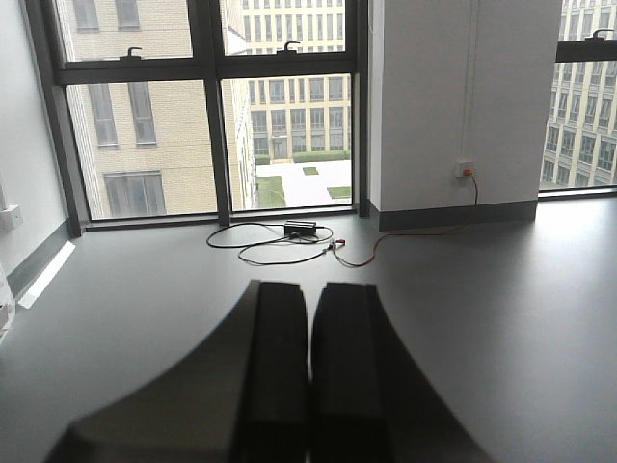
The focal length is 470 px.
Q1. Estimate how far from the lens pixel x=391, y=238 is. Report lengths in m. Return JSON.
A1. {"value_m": 2.48}

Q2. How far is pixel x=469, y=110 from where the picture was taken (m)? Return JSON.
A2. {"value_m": 2.63}

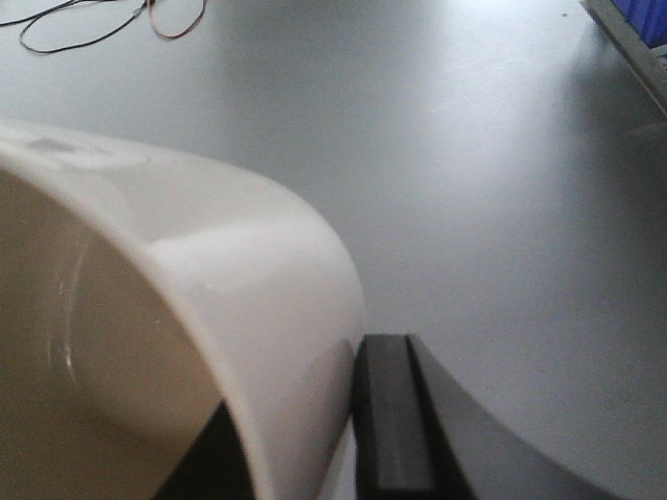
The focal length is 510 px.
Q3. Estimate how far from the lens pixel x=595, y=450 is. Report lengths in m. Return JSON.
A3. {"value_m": 0.97}

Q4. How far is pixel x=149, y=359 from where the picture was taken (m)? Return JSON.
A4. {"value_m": 0.16}

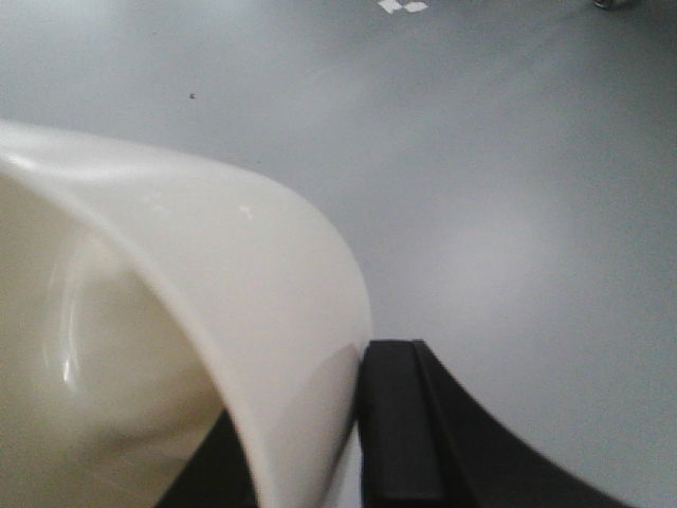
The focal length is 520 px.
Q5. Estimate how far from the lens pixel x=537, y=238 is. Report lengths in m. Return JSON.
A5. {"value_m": 1.19}

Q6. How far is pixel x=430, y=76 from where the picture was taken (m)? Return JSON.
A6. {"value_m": 1.55}

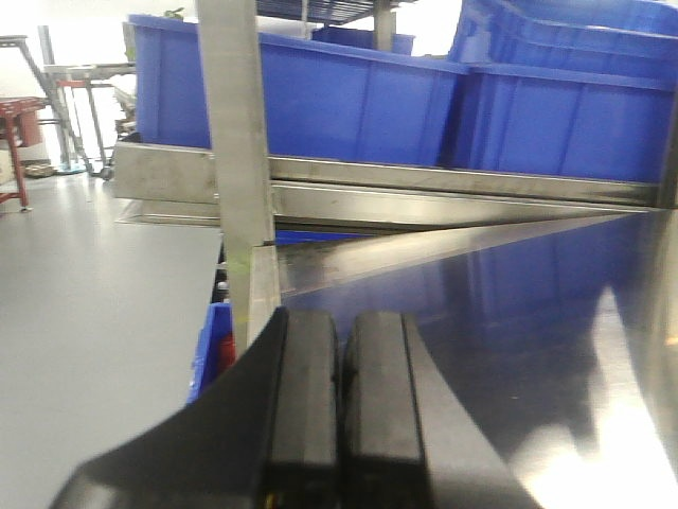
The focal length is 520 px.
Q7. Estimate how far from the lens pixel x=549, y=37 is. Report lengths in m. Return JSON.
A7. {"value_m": 0.70}

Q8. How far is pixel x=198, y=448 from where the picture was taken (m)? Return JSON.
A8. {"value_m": 0.07}

